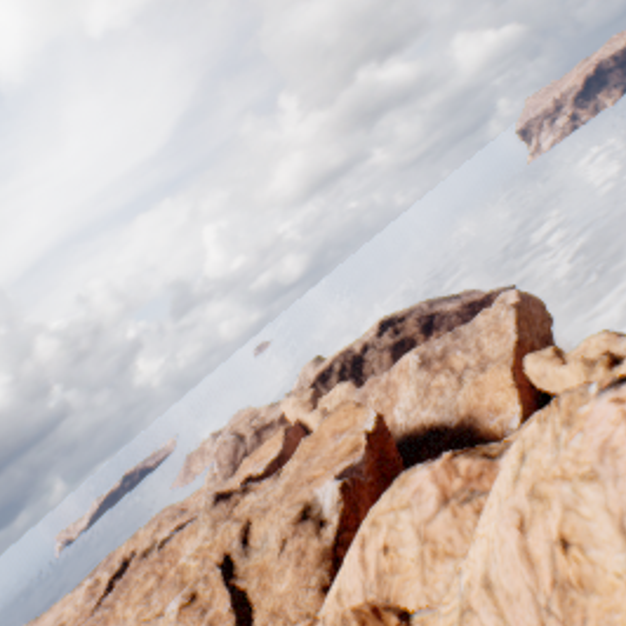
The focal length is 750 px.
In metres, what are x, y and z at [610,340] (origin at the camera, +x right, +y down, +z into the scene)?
(25.25, 1.32, 69.25)

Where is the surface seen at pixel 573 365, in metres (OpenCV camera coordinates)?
(21.45, 3.42, 67.77)

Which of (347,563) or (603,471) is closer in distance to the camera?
(603,471)

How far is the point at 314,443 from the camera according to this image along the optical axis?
74.2 metres

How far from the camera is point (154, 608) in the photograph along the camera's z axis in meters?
70.5

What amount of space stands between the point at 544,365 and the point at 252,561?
29898mm

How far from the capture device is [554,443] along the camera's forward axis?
89.8 ft

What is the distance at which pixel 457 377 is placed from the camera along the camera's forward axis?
3277 inches

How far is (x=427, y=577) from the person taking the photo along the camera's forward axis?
37.4 metres

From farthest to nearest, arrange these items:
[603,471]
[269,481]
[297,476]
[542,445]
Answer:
[269,481], [297,476], [542,445], [603,471]

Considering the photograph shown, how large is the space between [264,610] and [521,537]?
32531 millimetres

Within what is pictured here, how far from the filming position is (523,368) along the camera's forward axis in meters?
75.0

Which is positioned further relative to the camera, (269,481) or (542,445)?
(269,481)

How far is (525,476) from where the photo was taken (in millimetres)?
27660

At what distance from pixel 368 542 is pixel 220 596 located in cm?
2115

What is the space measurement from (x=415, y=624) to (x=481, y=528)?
542cm

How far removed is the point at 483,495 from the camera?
3850 centimetres

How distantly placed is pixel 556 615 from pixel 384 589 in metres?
14.2

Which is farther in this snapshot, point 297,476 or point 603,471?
point 297,476

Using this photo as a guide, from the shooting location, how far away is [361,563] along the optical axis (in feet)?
133

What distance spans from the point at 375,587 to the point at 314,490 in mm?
20505

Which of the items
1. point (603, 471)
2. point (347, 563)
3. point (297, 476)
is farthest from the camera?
point (297, 476)

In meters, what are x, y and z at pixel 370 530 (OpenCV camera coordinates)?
(2.60, 10.06, 41.15)
